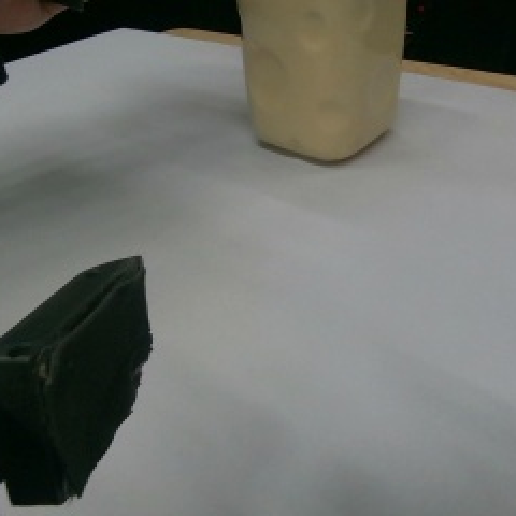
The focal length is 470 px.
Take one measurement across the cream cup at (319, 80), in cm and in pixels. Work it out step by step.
Real size ≈ 9.8 cm
Opposite edges: (246, 80), (398, 80)
Size in the image = 398 - 246 = 152 px
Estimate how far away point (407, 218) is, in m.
0.25
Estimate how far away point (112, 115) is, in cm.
39.3
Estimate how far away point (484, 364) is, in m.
0.18
